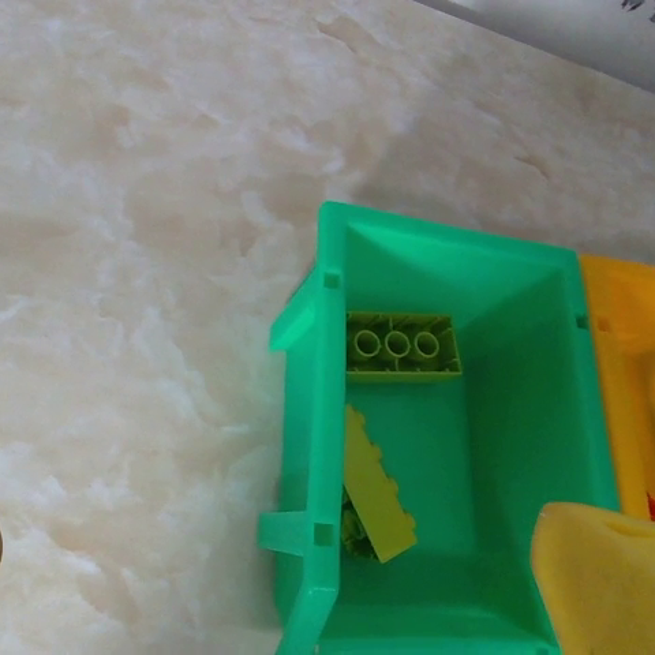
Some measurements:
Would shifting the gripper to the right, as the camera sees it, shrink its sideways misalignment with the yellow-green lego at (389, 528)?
yes
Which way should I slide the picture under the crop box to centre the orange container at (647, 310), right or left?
left
